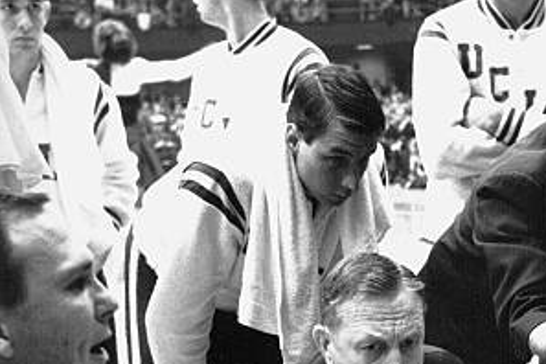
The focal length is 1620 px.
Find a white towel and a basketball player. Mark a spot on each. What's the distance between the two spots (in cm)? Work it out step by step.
White towel: pixel (300, 247), depth ≈ 439.4 cm
Basketball player: pixel (493, 54), depth ≈ 412.6 cm
Offset across the image ≈ 68.9 cm
Depth offset = 439.4 - 412.6 = 26.8 cm
Straight-line distance = √(offset across the image² + depth offset²) = √(68.9² + 26.8²) = 73.9 cm
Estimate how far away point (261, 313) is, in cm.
448.6
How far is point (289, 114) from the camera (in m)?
4.381
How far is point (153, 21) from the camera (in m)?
4.368
